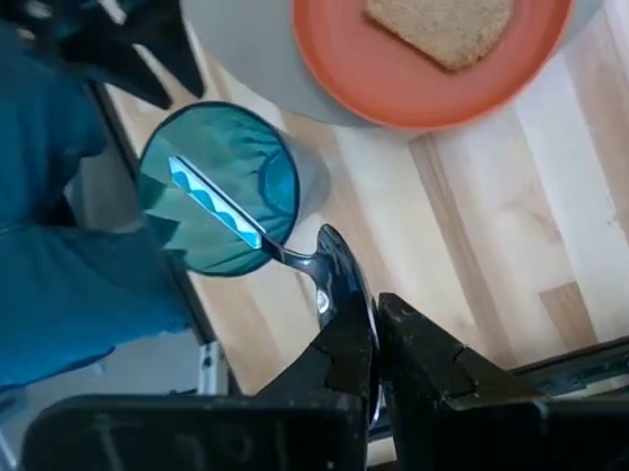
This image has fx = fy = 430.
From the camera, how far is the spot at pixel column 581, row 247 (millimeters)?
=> 321
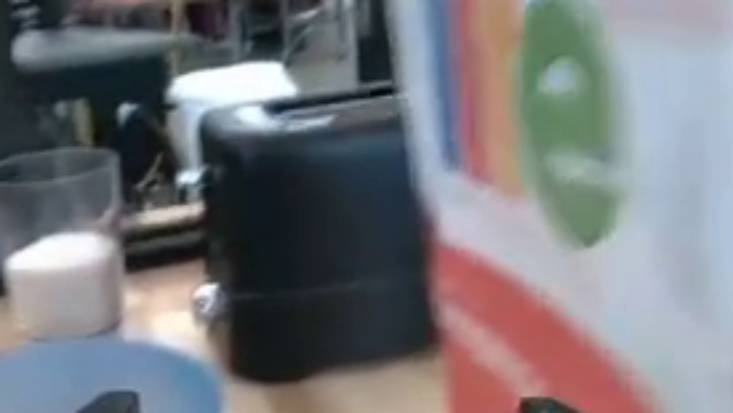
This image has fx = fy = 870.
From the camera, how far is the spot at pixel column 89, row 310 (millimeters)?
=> 516
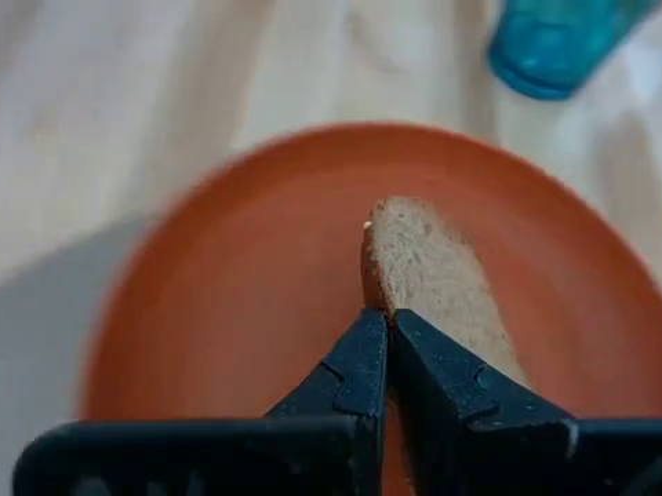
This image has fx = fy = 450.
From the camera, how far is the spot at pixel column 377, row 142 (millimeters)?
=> 175
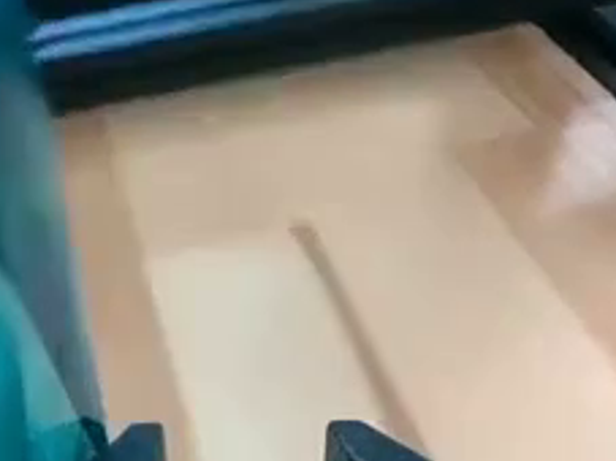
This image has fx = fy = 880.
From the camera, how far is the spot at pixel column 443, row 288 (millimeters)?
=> 202
